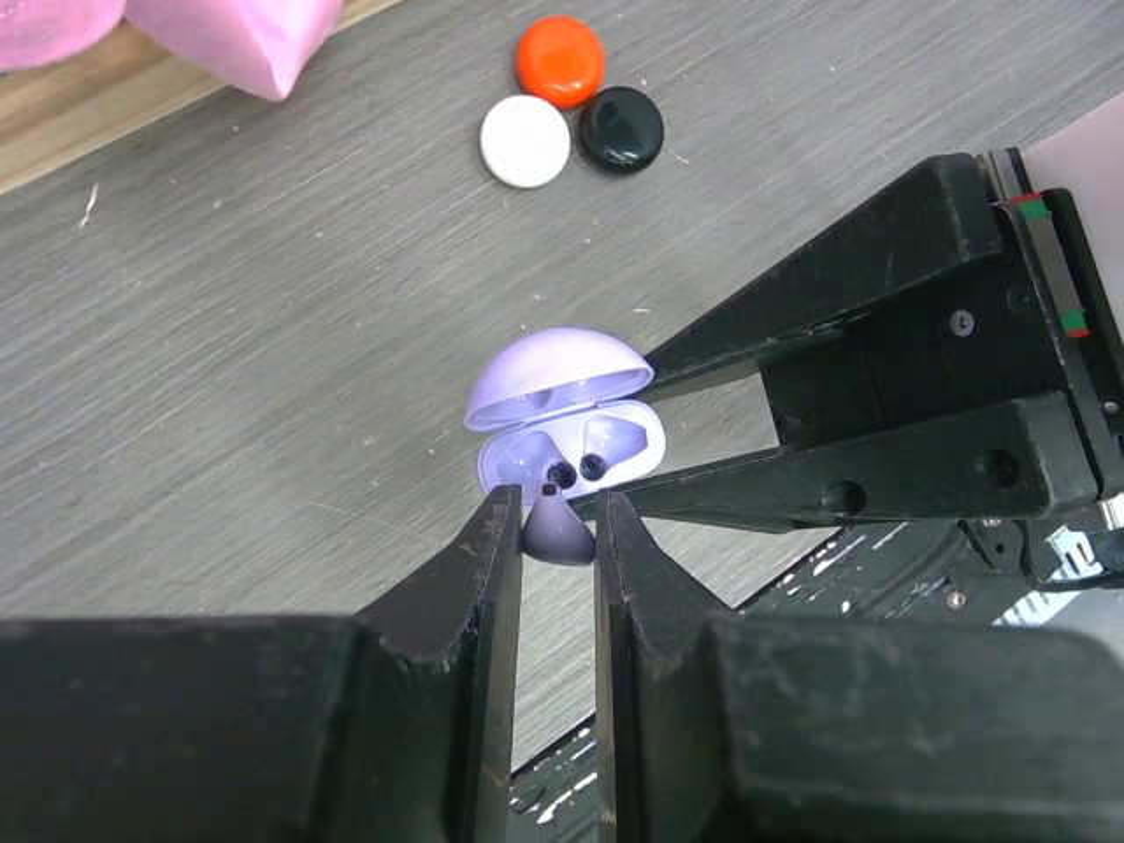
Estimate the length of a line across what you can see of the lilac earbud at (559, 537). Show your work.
Actual size ≈ 1.3 cm
Opposite edges: (556, 562), (565, 501)
Size in pixels = sqrt((565 - 556)^2 + (562 - 501)^2) = 62 px
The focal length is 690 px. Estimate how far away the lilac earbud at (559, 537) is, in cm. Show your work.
Distance from the camera = focal length * actual size / size in pixels = 690 * 1.3 / 62 = 14.5 cm
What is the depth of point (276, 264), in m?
0.364
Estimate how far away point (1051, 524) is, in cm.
44.0
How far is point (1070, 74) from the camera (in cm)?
46.0
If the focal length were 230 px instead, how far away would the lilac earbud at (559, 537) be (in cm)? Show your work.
Distance from the camera = focal length * actual size / size in pixels = 230 * 1.3 / 62 = 4.8 cm
